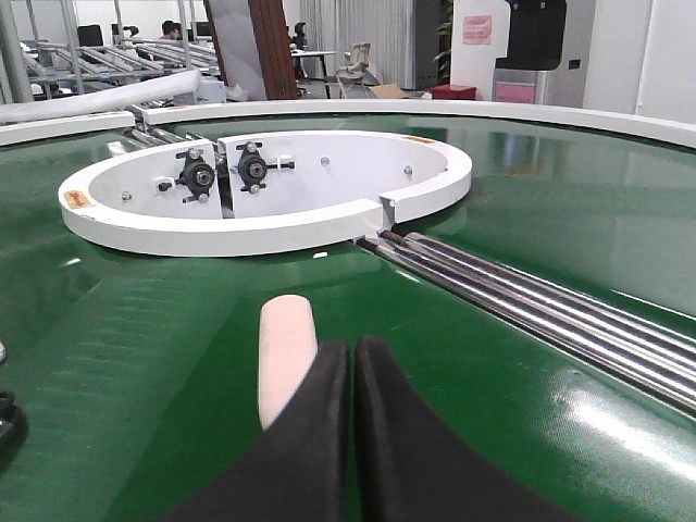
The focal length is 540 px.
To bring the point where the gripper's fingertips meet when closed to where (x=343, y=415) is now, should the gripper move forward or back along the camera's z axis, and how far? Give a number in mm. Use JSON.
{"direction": "back", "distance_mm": 22}

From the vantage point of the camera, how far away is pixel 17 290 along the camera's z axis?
562 mm

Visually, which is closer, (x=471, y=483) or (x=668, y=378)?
(x=471, y=483)

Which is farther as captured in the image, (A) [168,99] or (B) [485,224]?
(A) [168,99]

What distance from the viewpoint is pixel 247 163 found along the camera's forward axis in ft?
3.630

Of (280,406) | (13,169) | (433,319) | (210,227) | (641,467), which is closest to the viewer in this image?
(280,406)

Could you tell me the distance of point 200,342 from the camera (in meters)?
0.463

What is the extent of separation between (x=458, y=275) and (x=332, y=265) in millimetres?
138

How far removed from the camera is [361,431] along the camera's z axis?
0.340 feet

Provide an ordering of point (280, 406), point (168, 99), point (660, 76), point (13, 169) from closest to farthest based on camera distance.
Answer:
point (280, 406) → point (13, 169) → point (168, 99) → point (660, 76)

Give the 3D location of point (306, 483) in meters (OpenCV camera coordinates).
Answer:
(-0.005, 0.029, 0.066)

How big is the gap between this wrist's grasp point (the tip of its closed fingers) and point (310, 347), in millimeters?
231

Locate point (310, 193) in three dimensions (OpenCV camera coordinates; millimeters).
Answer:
(-81, -109, 1162)

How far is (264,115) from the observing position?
167.2 cm

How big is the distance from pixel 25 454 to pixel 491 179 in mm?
771

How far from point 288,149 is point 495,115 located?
25.58 inches

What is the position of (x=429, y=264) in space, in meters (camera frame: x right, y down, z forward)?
(0.090, 0.024, 0.596)

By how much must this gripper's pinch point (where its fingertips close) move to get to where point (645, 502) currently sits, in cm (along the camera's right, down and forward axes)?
(16.3, 11.2, 17.6)

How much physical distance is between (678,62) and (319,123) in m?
2.489

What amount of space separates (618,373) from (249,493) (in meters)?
0.408

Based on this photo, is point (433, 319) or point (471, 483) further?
point (433, 319)

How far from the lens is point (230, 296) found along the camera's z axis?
1.763 ft

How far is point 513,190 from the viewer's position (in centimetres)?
85.6

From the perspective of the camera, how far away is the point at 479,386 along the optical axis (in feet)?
1.300

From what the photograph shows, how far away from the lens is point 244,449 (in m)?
0.344

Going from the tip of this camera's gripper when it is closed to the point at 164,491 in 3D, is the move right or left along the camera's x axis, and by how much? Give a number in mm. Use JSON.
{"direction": "left", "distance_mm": 107}

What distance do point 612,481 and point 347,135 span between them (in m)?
0.909
